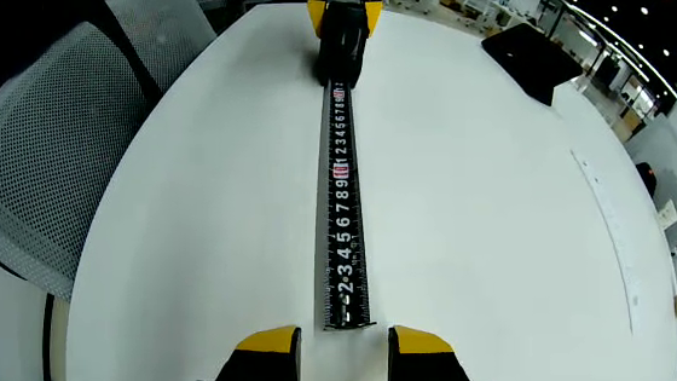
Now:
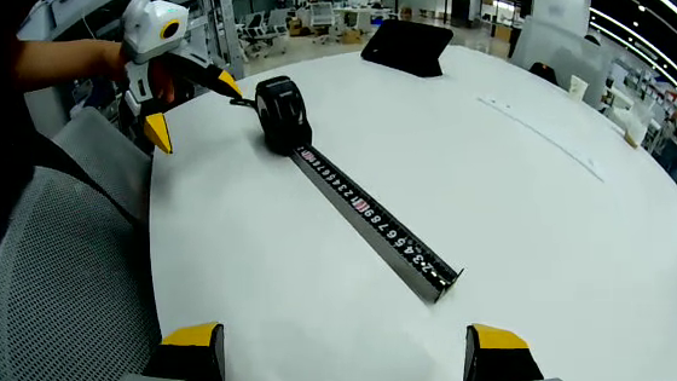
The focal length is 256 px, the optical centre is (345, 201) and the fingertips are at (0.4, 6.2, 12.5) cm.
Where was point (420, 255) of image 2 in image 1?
[350, 267]
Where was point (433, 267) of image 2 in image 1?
[351, 292]
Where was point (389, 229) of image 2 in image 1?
[345, 215]
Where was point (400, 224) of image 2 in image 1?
[360, 217]
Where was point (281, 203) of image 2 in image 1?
[276, 126]
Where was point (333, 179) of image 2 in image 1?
[339, 128]
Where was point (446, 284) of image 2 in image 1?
[349, 323]
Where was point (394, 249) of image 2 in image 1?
[328, 240]
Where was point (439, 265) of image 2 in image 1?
[359, 295]
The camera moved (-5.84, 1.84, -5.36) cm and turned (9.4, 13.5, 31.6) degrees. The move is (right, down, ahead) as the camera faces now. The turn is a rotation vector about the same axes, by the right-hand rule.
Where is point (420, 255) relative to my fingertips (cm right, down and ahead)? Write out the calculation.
Same point in image 1: (350, 267)
Lens distortion: small
With the camera's turn undone = (350, 267) rotated by (-9.4, -13.5, -31.6) degrees = (339, 316)
Parallax in x = 339 - 420 = -81 px
Pixels from centre = 339 - 345 = -6 px
Depth = (focal length * move right - pixels from centre * move ahead) / parallax = (256 * (-5.84) - (-6) * (-5.36)) / (-81) = (-1495.04 - 32.16) / (-81) = -1527.2 / (-81) = 18.9 cm
Right of the camera ≈ 5.8 cm
Down from the camera ≈ 4.2 cm
Offset = (right, down, depth) - fingertips = (5.8, 4.2, 18.9) - (0.4, 6.2, 12.5) = (5.4, -2.0, 6.4) cm
If I closed now, would that point be between the fingertips? no
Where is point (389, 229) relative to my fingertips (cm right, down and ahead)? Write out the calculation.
Same point in image 1: (345, 215)
Lens distortion: small
With the camera's turn undone = (345, 215) rotated by (-9.4, -13.5, -31.6) degrees = (305, 271)
Parallax in x = 305 - 389 = -84 px
Pixels from centre = 305 - 345 = -40 px
Depth = (focal length * move right - pixels from centre * move ahead) / parallax = (256 * (-5.84) - (-40) * (-5.36)) / (-84) = (-1495.04 - 214.4) / (-84) = -1709.44 / (-84) = 20.4 cm
Right of the camera = (x - centre x) * depth / focal length = (389 - 345) * 20.4 / 256 = 3.5 cm
Down from the camera = (y - centre y) * depth / focal length = (229 - 201) * 20.4 / 256 = 2.2 cm
Offset = (right, down, depth) - fingertips = (3.5, 2.2, 20.4) - (0.4, 6.2, 12.5) = (3.1, -4.0, 7.9) cm
If I closed now, would that point be between the fingertips? no
